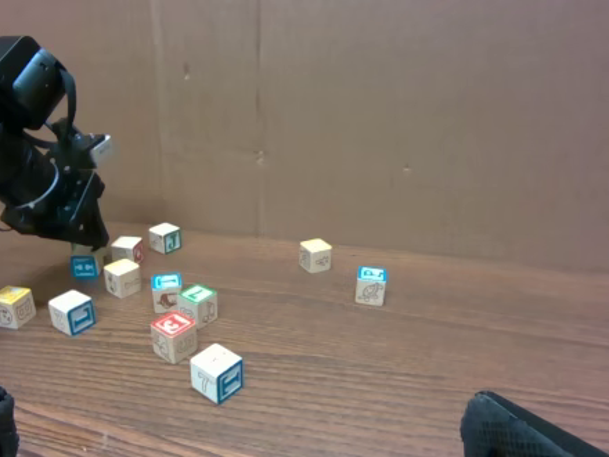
If the red-faced cube at x=175, y=331 and the white-and-blue cube at x=371, y=274 swapped places, on which side of the white-and-blue cube at x=371, y=274 would the red-faced cube at x=175, y=331 then be in the image, right or left?

right

Between the red-faced cube at x=175, y=331 and the white-and-blue cube at x=371, y=274, which would min() with key set to pixel x return, the white-and-blue cube at x=371, y=274 or the red-faced cube at x=175, y=331?

the red-faced cube

